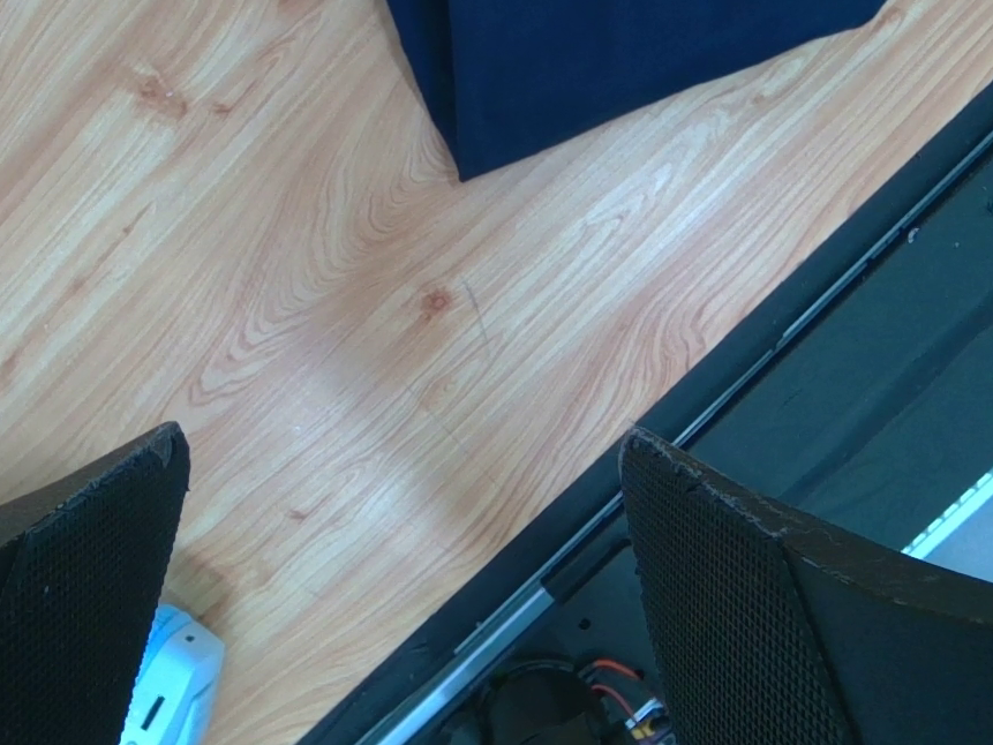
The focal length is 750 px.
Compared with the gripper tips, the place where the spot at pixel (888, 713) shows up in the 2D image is lower.
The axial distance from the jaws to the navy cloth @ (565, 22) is 26.8 cm.
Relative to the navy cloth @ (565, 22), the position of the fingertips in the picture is lower.
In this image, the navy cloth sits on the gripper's right.
